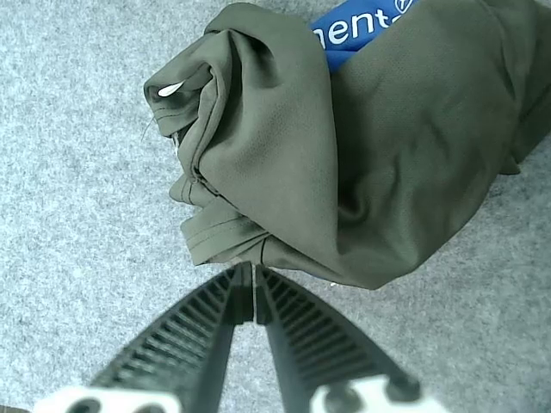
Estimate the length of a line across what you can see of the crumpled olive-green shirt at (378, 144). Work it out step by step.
Real size: about 20.8 cm
Opposite edges: (176, 144), (537, 144)
Apparent size = 537 - 176 = 361 px
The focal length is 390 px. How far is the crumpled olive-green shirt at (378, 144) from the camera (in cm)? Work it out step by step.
Distance from the camera = focal length * real size / apparent size = 390 * 20.8 / 361 = 22.5 cm
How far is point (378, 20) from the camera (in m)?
0.216
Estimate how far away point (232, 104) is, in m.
0.199
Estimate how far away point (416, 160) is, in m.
0.199
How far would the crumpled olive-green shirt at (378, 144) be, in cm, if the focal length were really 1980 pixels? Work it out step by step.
Distance from the camera = focal length * real size / apparent size = 1980 * 20.8 / 361 = 114.1 cm
